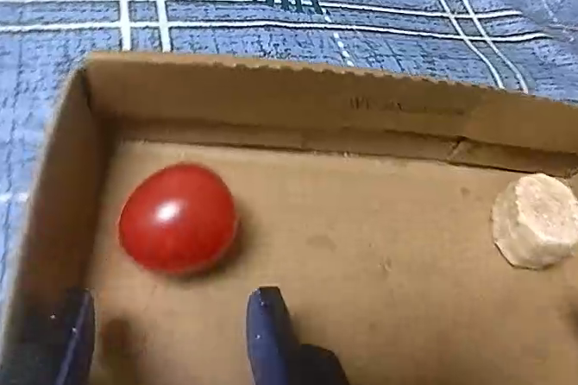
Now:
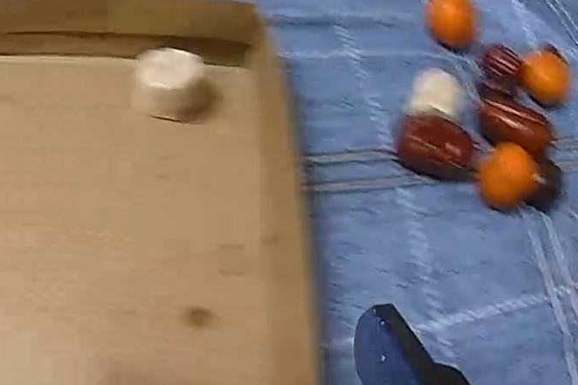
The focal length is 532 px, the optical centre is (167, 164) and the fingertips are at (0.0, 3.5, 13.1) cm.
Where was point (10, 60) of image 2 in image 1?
[286, 162]
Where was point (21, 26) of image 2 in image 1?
[311, 118]
